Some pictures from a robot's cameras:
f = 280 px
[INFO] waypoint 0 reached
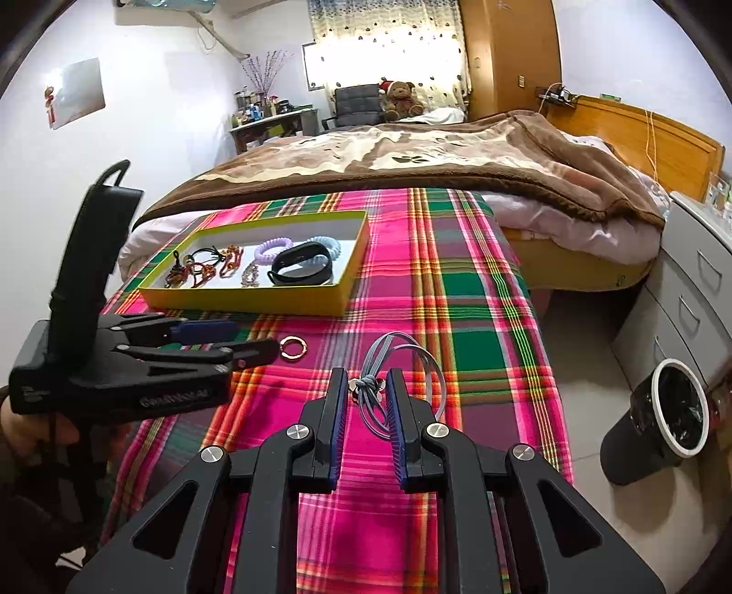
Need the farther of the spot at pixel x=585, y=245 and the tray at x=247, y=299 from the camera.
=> That would be the spot at pixel x=585, y=245.
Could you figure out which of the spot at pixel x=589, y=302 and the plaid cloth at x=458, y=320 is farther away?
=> That's the spot at pixel x=589, y=302.
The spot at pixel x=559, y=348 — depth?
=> It's about 72.8 cm away.
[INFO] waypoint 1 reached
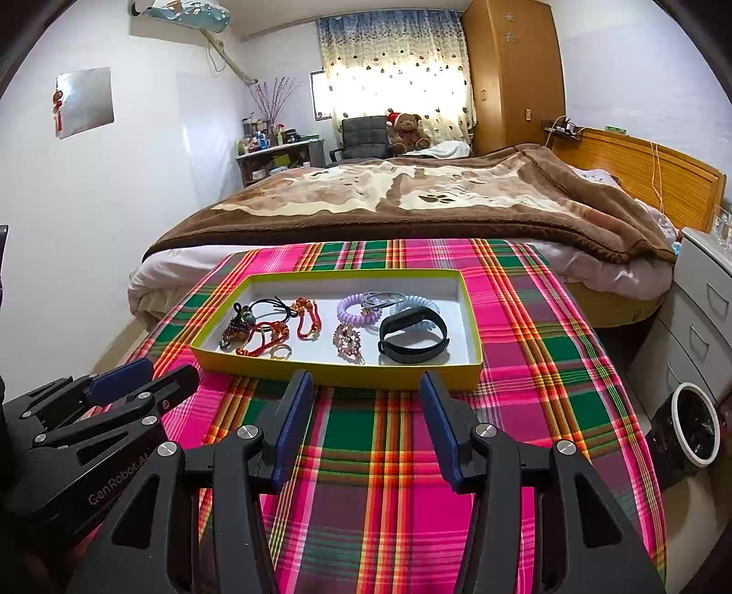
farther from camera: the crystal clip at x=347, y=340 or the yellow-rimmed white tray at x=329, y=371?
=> My answer is the crystal clip.
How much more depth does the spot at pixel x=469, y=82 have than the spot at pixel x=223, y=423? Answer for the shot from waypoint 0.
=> It's 158.2 cm farther away.
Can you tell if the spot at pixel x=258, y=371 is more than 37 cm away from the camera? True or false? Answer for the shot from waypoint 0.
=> False
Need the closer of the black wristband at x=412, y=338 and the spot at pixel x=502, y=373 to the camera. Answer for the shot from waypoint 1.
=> The spot at pixel x=502, y=373 is closest.
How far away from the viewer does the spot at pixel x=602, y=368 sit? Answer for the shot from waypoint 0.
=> That's 63.9 cm.
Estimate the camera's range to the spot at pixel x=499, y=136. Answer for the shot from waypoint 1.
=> I'd say 159.1 cm.
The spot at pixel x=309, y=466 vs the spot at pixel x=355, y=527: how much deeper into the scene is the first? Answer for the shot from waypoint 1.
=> Depth difference is 4.0 cm.
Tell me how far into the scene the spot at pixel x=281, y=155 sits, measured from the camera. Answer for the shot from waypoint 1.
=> 229.2 cm.
